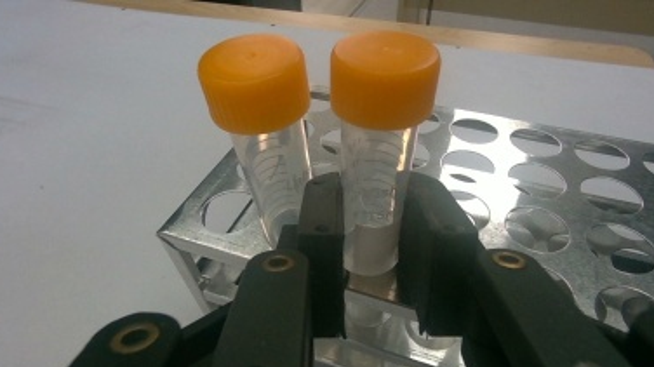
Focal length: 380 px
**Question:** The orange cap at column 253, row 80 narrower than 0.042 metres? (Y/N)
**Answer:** Y

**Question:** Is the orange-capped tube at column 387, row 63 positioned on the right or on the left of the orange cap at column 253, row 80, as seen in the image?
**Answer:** Right

